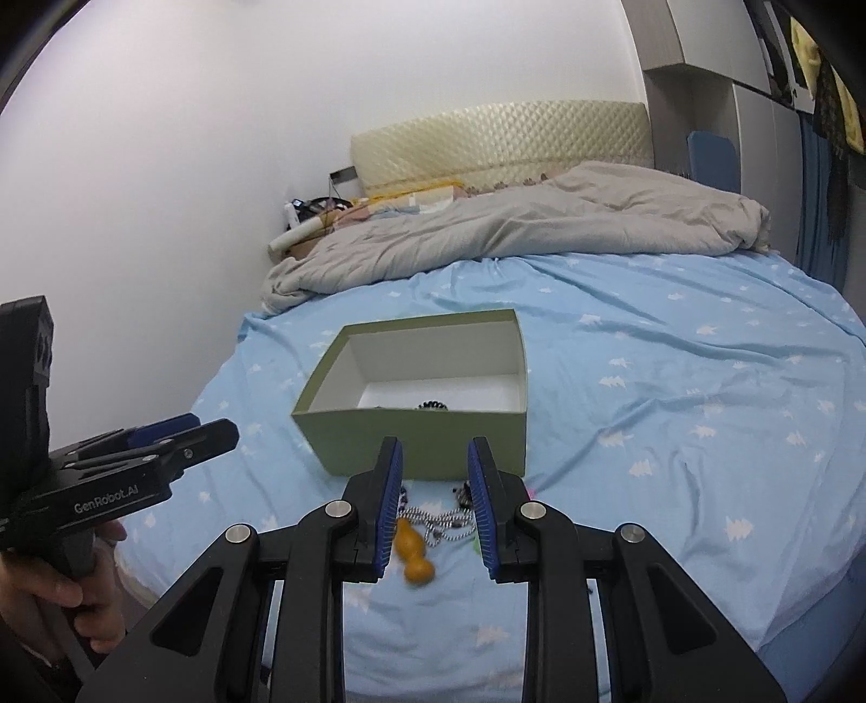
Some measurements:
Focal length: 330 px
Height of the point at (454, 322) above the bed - 3.6 inches.
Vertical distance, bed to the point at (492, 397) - 0.0 inches.
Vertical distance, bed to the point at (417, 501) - 0.0 inches.
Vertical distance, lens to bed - 12.4 inches.
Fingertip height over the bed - 8.3 inches.
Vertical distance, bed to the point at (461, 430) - 3.2 inches.
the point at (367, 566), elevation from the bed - 9.6 inches.
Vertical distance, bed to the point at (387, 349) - 2.4 inches.
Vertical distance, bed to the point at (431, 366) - 0.9 inches.
